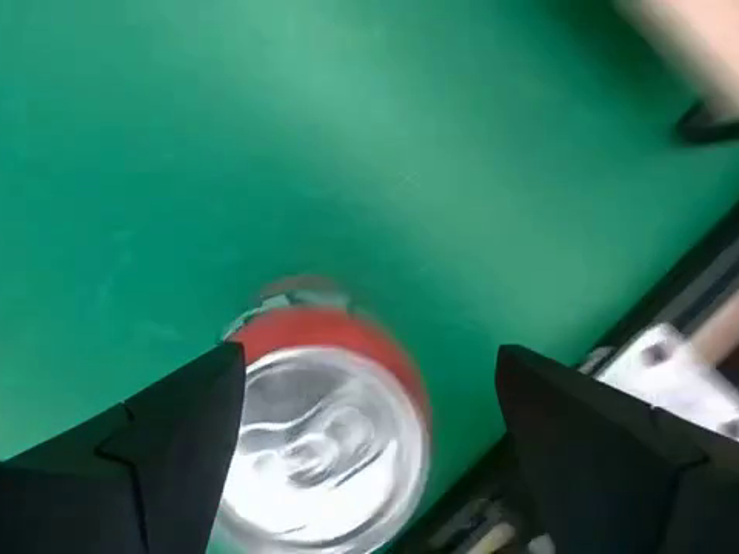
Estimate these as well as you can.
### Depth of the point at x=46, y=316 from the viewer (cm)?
approximately 18.1cm

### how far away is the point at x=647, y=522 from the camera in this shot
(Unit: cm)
approximately 6.7cm

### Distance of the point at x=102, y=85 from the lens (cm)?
approximately 17.2cm

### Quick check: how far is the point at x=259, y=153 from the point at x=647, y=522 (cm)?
approximately 15.7cm

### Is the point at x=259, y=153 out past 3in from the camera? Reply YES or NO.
YES

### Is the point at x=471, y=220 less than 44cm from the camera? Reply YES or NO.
YES

